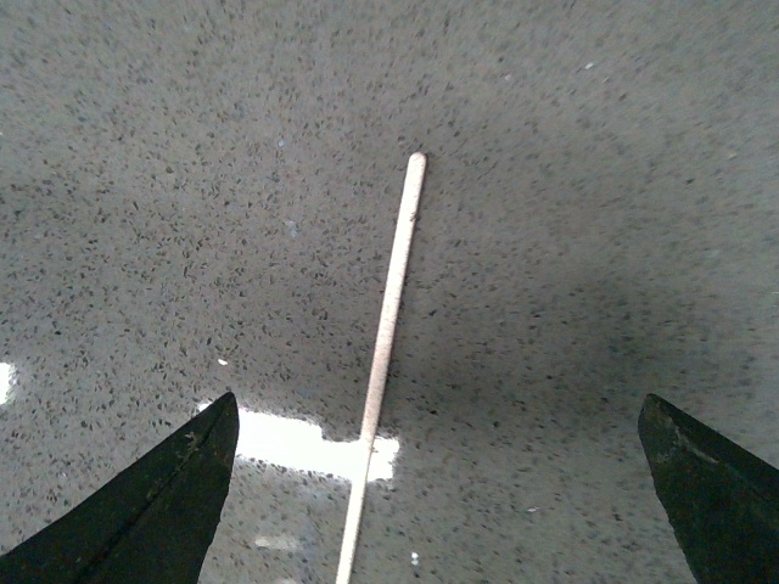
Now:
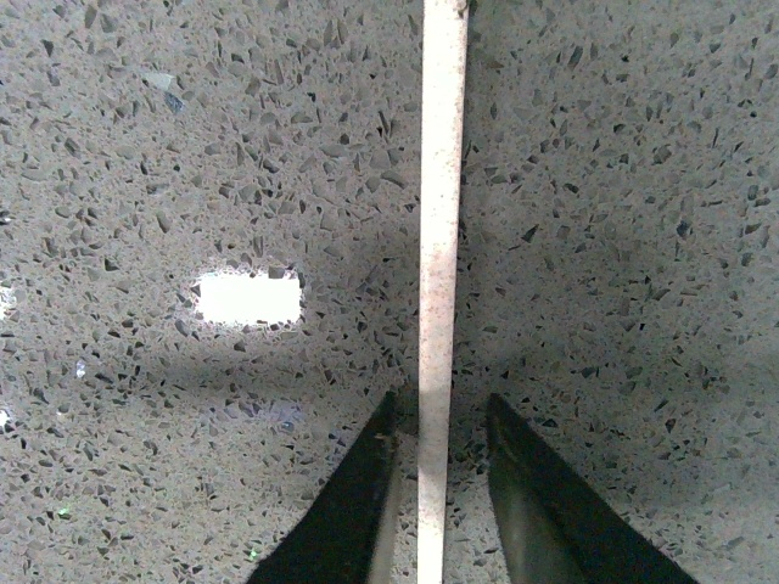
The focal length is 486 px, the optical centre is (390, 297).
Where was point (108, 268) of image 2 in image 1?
[241, 295]
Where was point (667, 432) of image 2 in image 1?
[493, 428]
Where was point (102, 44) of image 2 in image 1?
[271, 207]
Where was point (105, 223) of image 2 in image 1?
[247, 275]
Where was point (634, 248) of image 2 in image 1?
[478, 327]
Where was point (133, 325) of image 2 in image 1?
[242, 324]
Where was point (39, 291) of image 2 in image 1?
[205, 300]
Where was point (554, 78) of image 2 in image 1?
[447, 250]
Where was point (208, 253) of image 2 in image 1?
[288, 296]
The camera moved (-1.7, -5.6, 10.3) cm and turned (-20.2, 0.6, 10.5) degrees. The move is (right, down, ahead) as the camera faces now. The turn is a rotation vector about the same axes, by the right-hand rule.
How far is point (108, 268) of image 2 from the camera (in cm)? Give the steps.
In image 1: (241, 295)
Lens distortion: small
Corrected for the turn = (241, 295) rotated by (20.2, -0.6, -10.5) degrees = (213, 147)
Parallax in y = 147 - 268 = -121 px
Pixels from centre = 147 - 297 = -150 px
Depth = (focal length * move down - pixels from centre * move ahead) / parallax = (486 * (-5.6) - (-150) * 10.3) / (-121) = (-2721.6 - (-1545)) / (-121) = -1176.6 / (-121) = 9.7 cm
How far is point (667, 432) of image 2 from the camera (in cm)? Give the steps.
In image 1: (493, 428)
Lens distortion: small
Corrected for the turn = (493, 428) rotated by (20.2, -0.6, -10.5) degrees = (491, 234)
Parallax in y = 234 - 432 = -198 px
Pixels from centre = 234 - 297 = -63 px
Depth = (focal length * move down - pixels from centre * move ahead) / parallax = (486 * (-5.6) - (-63) * 10.3) / (-198) = (-2721.6 - (-648.9)) / (-198) = -2072.7 / (-198) = 10.5 cm
